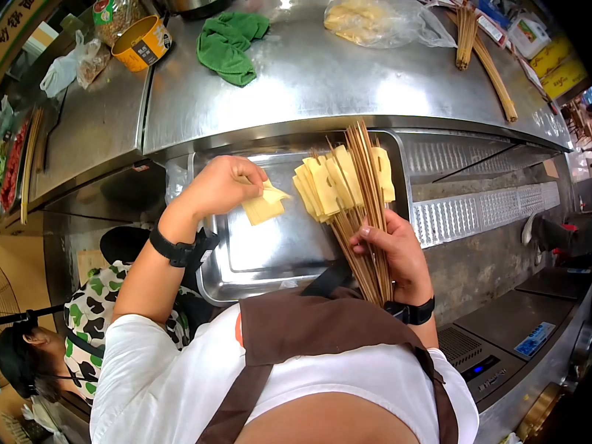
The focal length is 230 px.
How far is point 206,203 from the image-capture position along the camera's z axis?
260 mm

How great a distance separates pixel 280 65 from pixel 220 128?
153mm

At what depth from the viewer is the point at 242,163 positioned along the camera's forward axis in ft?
0.959

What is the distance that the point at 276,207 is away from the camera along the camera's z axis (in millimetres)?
395

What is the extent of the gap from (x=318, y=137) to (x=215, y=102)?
0.245 m

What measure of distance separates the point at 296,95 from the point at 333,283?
288 mm

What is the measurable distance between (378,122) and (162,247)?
0.413 meters

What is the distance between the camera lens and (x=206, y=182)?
0.866 ft

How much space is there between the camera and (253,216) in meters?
0.391

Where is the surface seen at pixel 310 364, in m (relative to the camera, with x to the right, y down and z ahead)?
(0.016, 0.123, 0.170)

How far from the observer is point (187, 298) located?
2.000 ft

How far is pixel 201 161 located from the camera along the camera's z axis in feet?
1.197

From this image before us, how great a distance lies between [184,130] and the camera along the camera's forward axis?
12.05 inches

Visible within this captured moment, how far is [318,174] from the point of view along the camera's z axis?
34.2cm

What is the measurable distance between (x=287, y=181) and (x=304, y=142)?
0.119 m

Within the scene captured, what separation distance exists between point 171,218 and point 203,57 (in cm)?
28.1

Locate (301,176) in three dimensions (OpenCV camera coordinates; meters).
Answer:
(0.009, -0.075, 0.369)

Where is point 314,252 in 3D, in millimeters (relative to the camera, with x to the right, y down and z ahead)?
(36, 57, 423)
